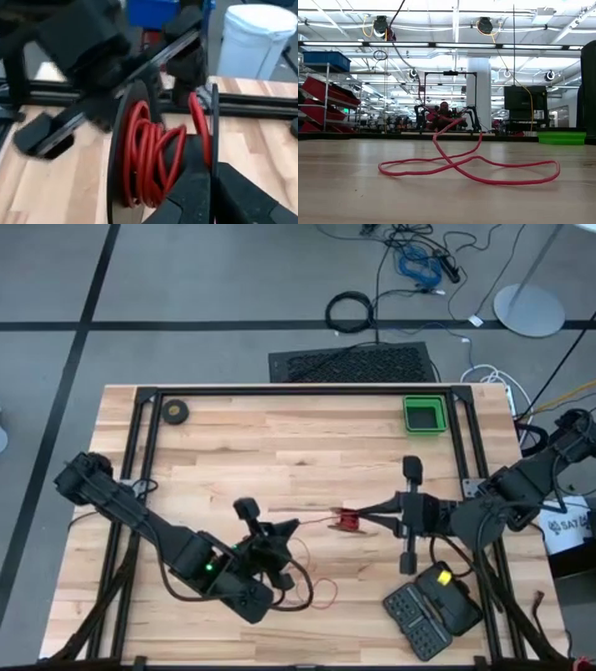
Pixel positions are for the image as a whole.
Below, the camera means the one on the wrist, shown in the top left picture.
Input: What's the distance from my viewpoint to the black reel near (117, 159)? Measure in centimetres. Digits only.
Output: 11.6
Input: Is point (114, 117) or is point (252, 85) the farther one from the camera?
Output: point (252, 85)
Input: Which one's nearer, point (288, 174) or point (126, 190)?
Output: point (126, 190)
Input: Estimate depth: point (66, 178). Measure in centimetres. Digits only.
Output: 56.6
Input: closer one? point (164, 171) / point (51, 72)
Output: point (164, 171)
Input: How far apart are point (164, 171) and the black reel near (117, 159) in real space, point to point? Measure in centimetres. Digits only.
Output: 1.9
